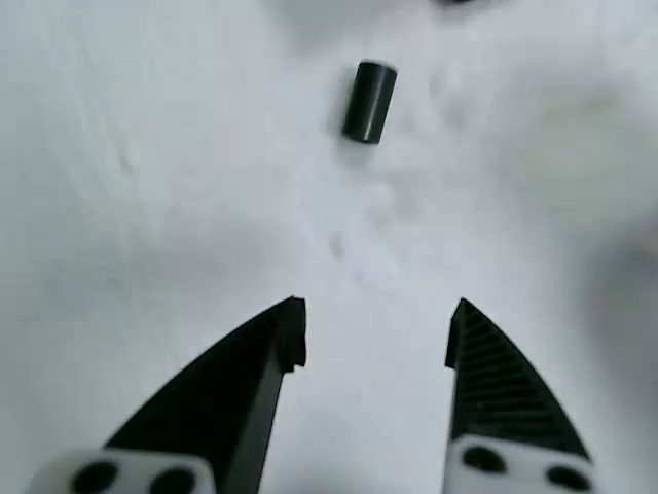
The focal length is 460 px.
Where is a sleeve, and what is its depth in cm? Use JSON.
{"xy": [367, 102], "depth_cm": 21.3}
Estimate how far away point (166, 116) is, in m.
0.24
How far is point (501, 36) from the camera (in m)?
0.22
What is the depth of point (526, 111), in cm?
22.2
